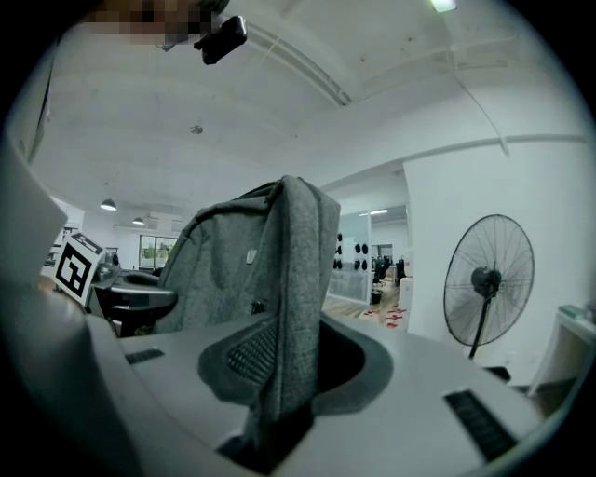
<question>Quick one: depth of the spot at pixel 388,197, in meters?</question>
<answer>Around 2.93 m</answer>
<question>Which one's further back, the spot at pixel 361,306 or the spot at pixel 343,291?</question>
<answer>The spot at pixel 343,291</answer>
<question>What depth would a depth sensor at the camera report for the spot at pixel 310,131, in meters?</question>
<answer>Around 2.11 m</answer>
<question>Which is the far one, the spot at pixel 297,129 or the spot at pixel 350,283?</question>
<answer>The spot at pixel 350,283</answer>
